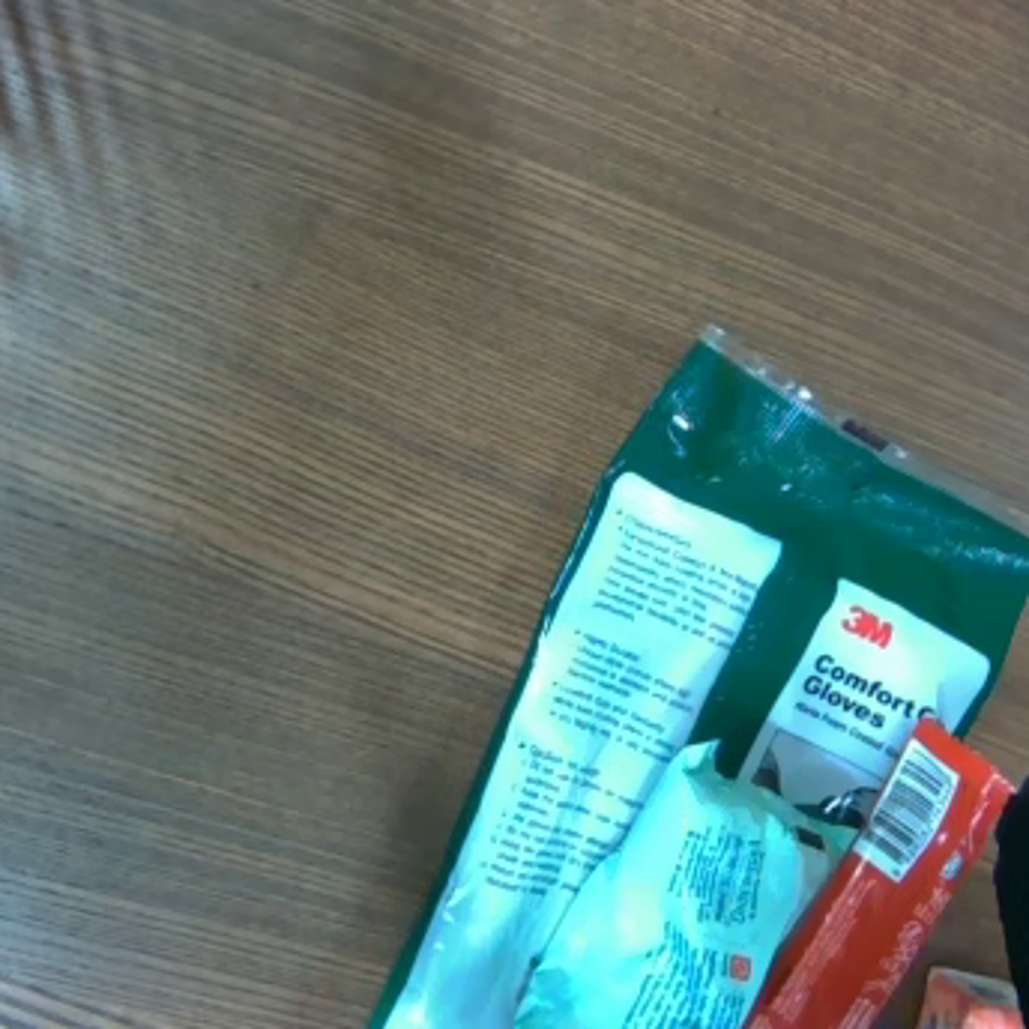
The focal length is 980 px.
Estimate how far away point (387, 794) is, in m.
0.270
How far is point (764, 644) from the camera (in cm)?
27.1
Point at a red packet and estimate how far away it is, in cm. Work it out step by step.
Position in the image: (854, 949)
Endpoints: (837, 870), (932, 927)
Span in pixels = sqrt((932 - 837)^2 + (927 - 870)^2) = 111 px
True span ≈ 2.8 cm
Depth = focal length * true span / span in pixels = 980 * 2.8 / 111 = 24.7 cm
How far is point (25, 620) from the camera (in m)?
0.254
